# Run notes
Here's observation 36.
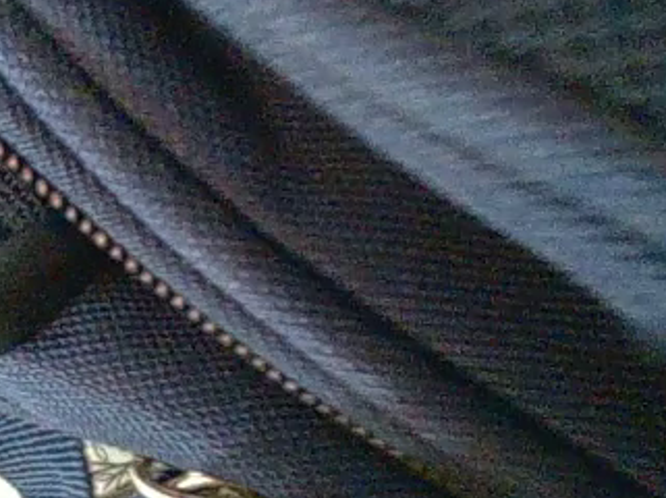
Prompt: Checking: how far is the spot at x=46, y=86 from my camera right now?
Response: about 2.3 inches

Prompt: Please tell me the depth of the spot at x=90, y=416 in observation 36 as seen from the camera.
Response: about 2.9 inches

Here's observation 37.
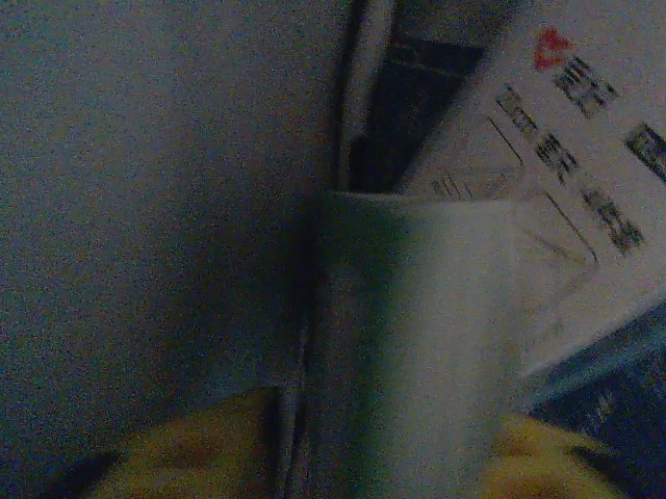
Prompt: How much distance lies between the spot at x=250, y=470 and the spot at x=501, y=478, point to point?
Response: about 1.5 inches

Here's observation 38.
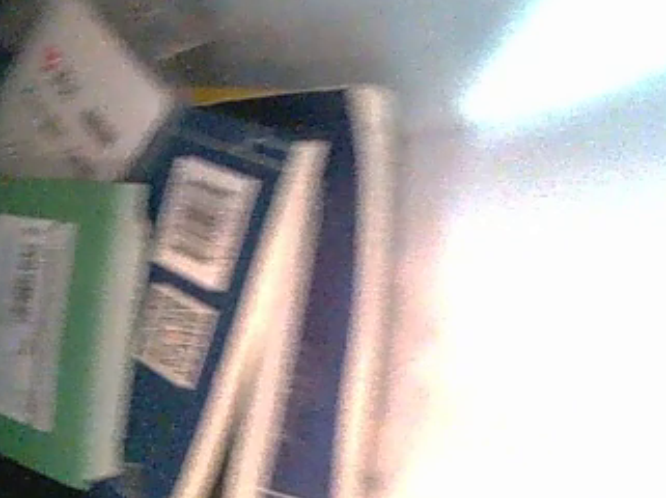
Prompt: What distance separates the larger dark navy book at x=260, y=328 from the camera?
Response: about 8.8 inches

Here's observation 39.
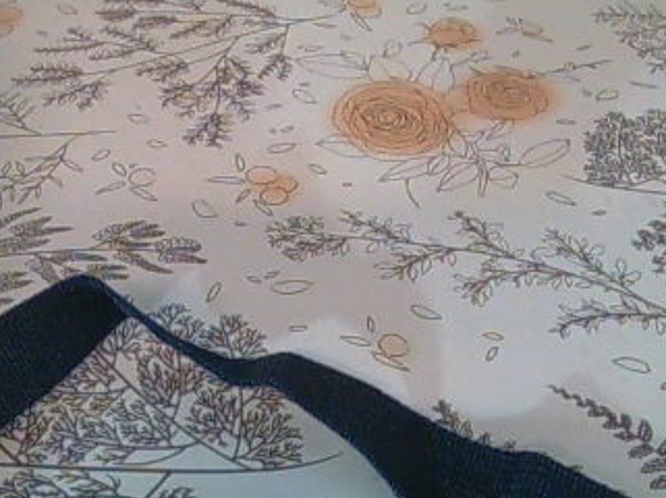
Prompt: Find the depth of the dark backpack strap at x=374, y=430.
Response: about 7.4 inches

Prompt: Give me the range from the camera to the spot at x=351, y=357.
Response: about 8.2 inches

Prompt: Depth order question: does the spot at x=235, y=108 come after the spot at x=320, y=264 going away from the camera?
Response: yes

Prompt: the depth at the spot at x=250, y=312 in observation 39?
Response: about 8.4 inches

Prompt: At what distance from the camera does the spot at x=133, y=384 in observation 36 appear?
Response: about 2.8 inches

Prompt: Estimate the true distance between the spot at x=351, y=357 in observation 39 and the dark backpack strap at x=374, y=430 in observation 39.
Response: about 1.0 inches

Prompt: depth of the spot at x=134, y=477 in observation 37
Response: about 2.3 inches

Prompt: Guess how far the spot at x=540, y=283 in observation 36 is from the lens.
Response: about 2.3 inches

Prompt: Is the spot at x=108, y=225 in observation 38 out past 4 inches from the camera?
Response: yes

